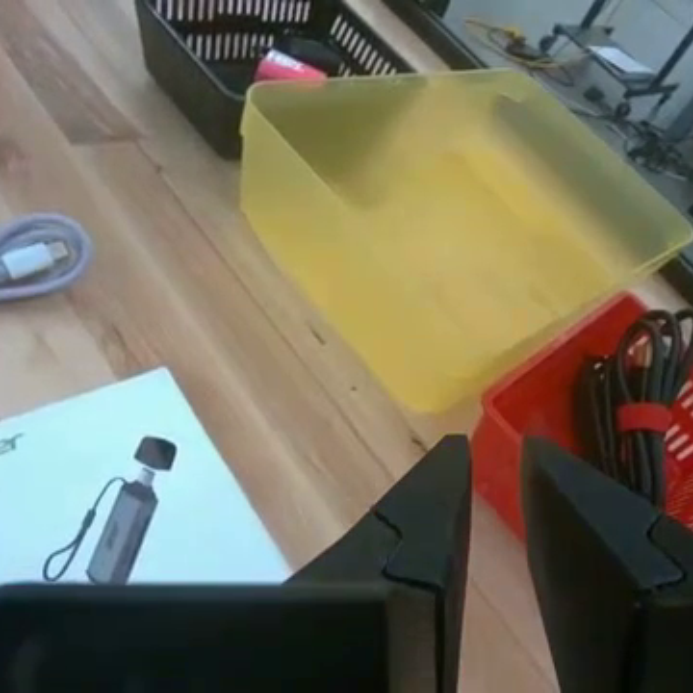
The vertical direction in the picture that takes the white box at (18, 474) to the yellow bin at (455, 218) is up.
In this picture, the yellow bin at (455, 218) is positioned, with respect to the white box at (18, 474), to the right.
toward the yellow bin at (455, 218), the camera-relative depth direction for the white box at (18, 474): farther
